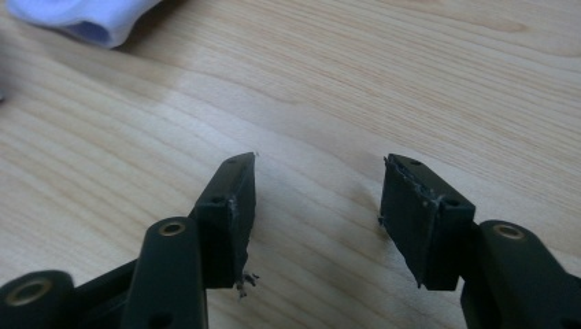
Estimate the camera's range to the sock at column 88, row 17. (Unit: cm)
Estimated at 11.1 cm.

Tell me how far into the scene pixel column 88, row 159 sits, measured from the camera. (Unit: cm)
The camera is 11.4 cm from pixel column 88, row 159.

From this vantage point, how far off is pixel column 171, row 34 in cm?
I'd say 14.2 cm.

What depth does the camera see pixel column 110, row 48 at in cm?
It's 13.7 cm away.

